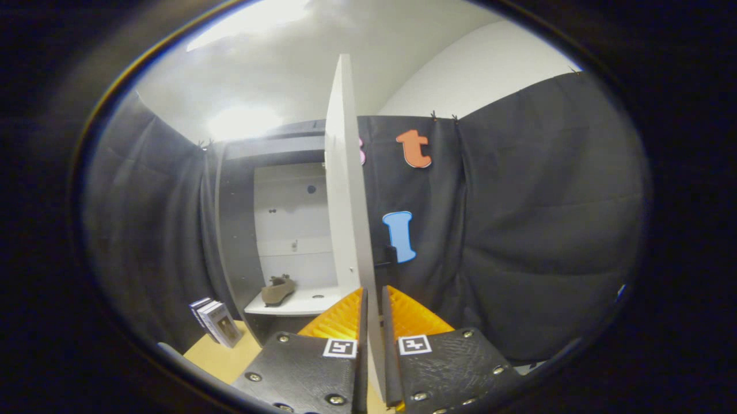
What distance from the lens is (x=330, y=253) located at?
0.772 metres

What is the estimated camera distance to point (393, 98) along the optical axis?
1934 millimetres

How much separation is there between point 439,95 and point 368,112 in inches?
63.28

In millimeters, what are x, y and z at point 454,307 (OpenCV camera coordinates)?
(523, 691, 1003)

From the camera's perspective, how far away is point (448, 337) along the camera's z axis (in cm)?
6.6

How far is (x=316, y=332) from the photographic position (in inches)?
3.22

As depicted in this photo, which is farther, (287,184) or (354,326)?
(287,184)

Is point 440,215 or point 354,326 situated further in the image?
point 440,215

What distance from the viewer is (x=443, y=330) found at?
0.081m

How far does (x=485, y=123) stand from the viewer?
818 millimetres

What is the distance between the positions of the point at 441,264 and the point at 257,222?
0.994 m

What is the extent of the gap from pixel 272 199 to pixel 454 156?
1.025 metres

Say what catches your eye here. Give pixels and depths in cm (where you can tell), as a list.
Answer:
- white cabinet door [345,190]
- open shoe cabinet [288,230]: 73.7 cm
- brownish shoe [278,290]: 49.8 cm
- white shelf [299,302]: 51.6 cm

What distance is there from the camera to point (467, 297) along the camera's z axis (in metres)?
0.948

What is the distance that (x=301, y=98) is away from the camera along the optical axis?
1571 millimetres

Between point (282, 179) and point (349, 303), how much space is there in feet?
2.565

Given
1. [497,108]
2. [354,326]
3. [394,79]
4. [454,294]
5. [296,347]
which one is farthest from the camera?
[394,79]

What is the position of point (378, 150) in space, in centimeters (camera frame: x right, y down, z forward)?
(2.7, -41.3, 101.3)
